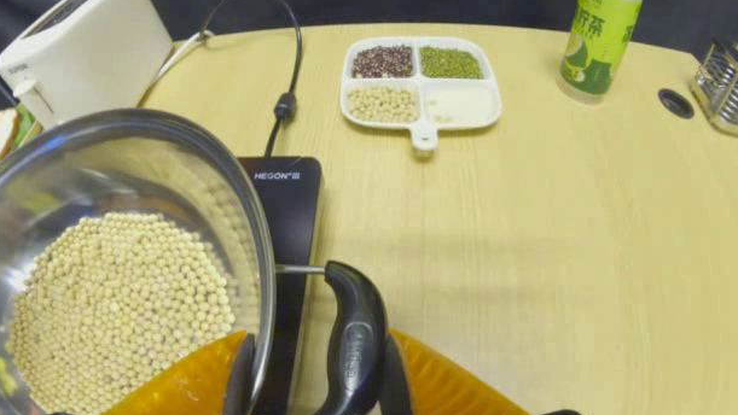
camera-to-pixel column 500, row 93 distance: 39.1 cm
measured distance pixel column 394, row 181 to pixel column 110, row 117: 23.3 cm
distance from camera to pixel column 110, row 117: 19.8 cm
